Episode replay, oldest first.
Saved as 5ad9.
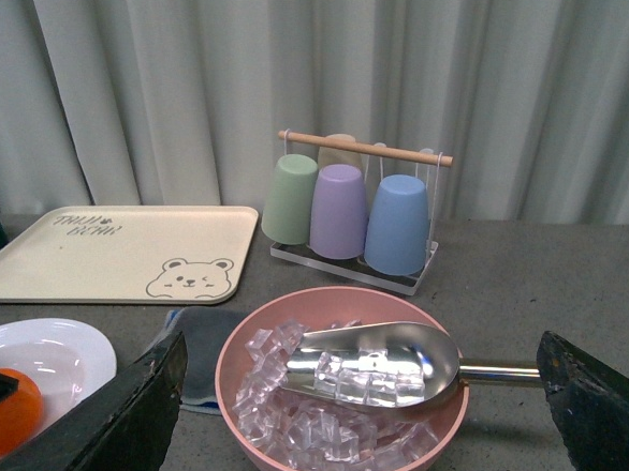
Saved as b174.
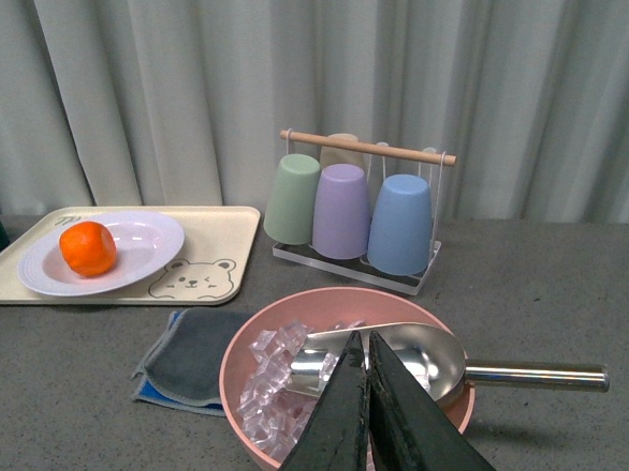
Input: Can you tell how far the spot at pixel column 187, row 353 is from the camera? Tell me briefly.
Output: Maybe 0.47 metres.
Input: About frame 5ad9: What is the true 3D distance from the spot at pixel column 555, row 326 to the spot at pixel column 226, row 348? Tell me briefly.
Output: 0.41 metres
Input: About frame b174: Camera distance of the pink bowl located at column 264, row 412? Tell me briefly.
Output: Maybe 0.34 metres.
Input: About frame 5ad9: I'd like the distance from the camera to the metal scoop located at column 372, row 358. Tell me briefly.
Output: Approximately 0.36 metres.
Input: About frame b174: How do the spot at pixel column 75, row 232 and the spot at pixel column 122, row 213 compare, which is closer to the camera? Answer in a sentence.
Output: The spot at pixel column 75, row 232 sits closer.
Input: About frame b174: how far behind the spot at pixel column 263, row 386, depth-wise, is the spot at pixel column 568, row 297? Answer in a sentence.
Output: My estimate is 0.20 metres.
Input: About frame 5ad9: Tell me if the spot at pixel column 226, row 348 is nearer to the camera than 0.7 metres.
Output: yes
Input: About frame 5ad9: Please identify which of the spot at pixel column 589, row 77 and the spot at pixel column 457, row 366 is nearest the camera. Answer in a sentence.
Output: It's the spot at pixel column 457, row 366.
